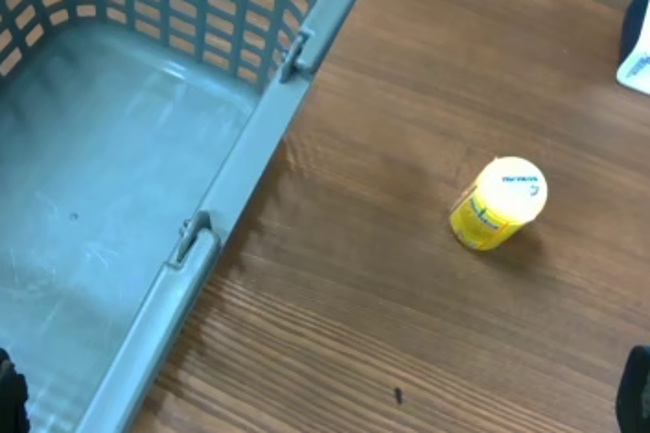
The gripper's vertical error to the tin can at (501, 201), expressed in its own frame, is 166 millimetres down.
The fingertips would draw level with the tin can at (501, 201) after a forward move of 355 millimetres.
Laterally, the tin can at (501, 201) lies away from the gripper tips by 146 millimetres right.
